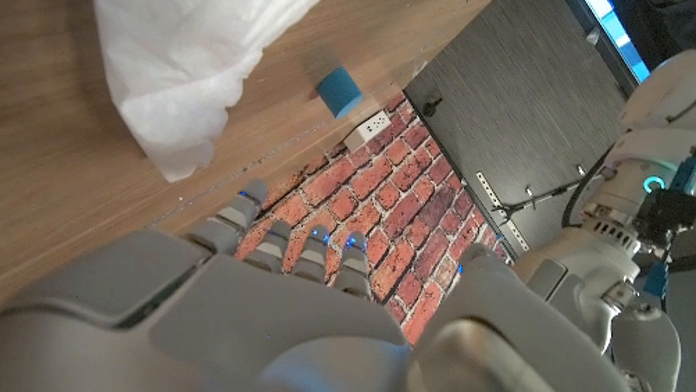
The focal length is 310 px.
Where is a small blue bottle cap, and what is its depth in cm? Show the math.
Location: (339, 89)
Edge pixels: (326, 102), (354, 82)
Apparent span = √((354 − 326)² + (102 − 82)²) = 34 px
Physical span ≈ 3.6 cm
Depth = focal length × physical span / apparent span = 310 × 3.6 / 34 = 32.8 cm
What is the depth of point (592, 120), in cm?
166.3
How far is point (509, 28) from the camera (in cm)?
165.1
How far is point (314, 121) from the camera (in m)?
0.448
